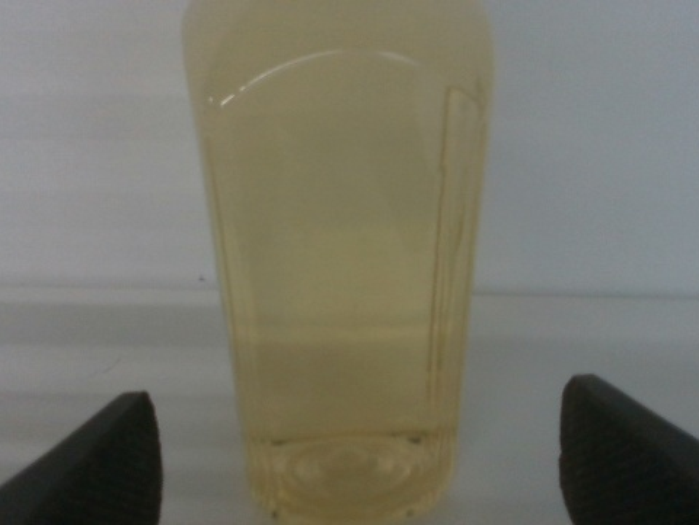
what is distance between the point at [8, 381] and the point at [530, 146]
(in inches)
approx. 8.4 in
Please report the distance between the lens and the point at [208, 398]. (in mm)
approx. 243 mm
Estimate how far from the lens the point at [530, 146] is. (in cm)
approx. 24.7 cm
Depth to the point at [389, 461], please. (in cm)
approx. 22.2 cm
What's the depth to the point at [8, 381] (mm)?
approx. 247 mm
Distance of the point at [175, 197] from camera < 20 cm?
no
